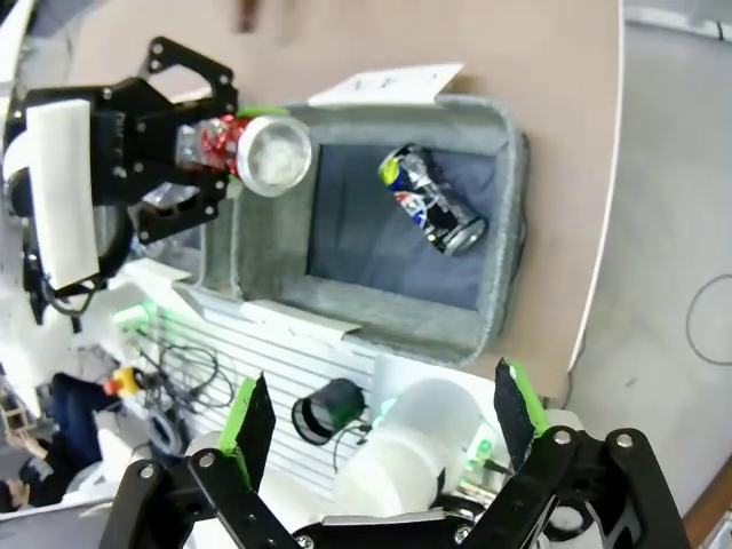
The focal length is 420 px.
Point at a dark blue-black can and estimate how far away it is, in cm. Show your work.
Location: (431, 200)
Opposite edges: (393, 152), (471, 246)
Size in pixels = sqrt((471 - 393)^2 + (246 - 152)^2) = 122 px
Real size: about 11.9 cm
Depth = focal length * real size / size in pixels = 420 * 11.9 / 122 = 41.0 cm
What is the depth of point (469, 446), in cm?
51.2
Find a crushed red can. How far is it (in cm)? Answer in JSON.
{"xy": [246, 146], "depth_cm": 22.3}
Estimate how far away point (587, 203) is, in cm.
36.1
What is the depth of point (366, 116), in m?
0.414
